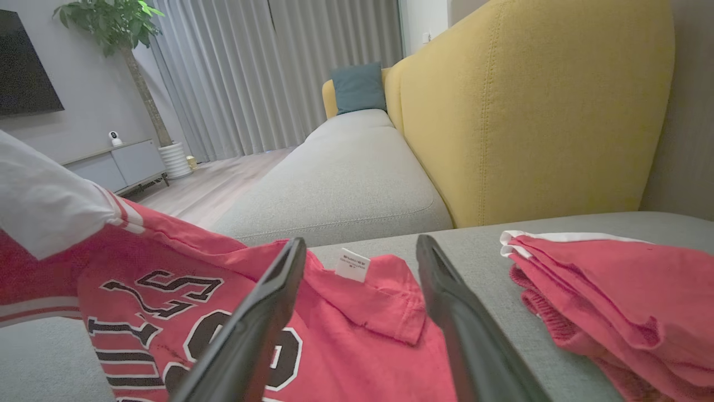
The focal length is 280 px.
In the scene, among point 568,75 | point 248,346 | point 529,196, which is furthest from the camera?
point 529,196

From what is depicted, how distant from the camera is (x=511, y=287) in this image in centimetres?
25.0

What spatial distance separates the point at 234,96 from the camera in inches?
136.30

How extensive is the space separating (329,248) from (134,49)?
4030 millimetres

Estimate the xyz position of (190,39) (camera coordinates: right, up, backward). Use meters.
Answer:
(-1.982, 2.197, -3.187)

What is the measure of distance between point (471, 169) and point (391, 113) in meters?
1.558

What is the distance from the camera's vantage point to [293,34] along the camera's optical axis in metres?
3.185

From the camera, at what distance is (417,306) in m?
0.225

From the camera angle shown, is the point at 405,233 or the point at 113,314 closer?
the point at 113,314

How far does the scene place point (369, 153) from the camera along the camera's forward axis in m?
0.906

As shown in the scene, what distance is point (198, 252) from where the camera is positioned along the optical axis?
0.215 meters

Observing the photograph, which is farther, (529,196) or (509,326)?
(529,196)

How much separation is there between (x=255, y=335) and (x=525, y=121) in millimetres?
469

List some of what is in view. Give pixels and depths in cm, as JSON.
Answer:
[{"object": "white label", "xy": [353, 264], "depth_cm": 22.6}, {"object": "red jersey", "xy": [222, 290], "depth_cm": 22.8}, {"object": "grey cushion", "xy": [357, 190], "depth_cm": 62.4}]

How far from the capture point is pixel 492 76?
39.6 centimetres

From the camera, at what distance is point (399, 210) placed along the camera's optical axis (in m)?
0.553

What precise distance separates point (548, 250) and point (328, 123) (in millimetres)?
2117

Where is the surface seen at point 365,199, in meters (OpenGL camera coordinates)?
(0.019, 0.052, -0.588)
